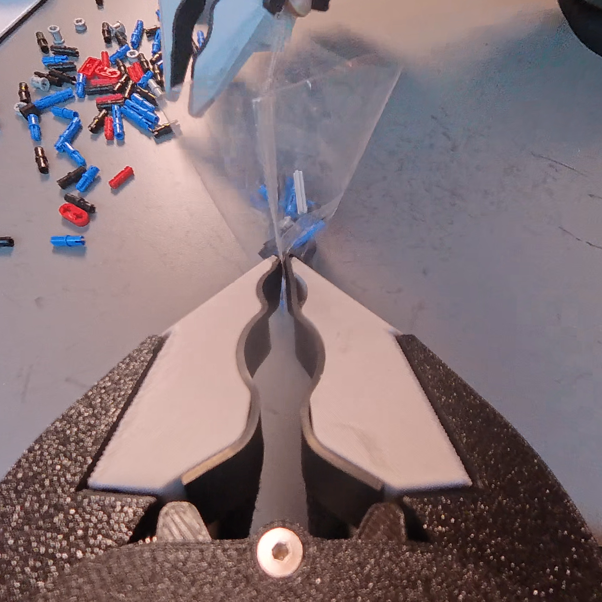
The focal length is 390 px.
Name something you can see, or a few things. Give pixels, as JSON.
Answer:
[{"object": "clear plastic bag", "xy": [309, 140]}]

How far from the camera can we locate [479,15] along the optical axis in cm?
31.4

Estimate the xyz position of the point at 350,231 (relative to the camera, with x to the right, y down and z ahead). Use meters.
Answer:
(0.026, -0.037, 0.212)

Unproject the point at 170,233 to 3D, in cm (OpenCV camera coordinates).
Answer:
(-6.8, -3.5, 20.2)

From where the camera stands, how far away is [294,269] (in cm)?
12.7

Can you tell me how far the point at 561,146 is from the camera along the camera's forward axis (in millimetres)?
256

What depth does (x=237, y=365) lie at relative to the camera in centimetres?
8.8

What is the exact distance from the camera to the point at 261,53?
251 mm

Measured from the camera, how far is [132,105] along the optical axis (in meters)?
0.23

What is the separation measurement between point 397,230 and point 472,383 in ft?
0.28

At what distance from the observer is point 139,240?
198 millimetres

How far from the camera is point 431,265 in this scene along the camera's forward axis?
0.680 ft

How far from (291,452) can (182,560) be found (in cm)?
11.5
